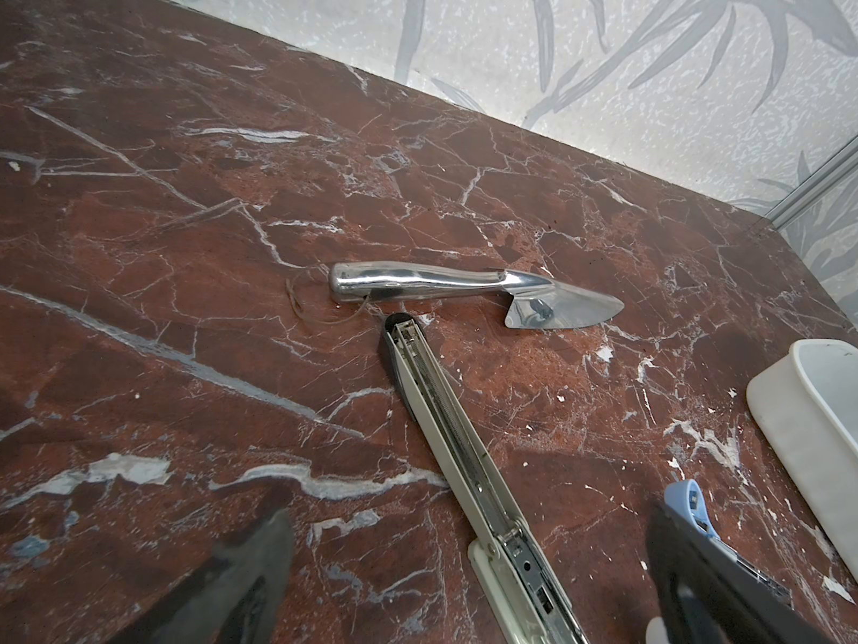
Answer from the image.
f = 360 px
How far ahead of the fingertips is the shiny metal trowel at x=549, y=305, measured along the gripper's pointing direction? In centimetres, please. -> 23.2
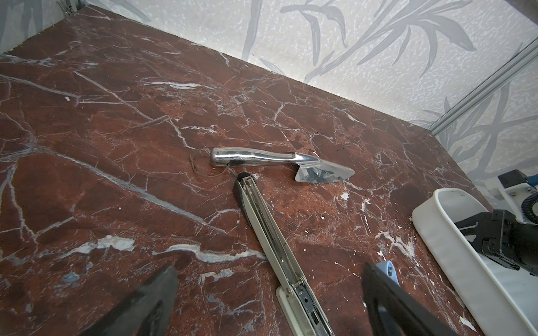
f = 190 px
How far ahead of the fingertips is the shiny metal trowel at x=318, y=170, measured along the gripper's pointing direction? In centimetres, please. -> 23.9
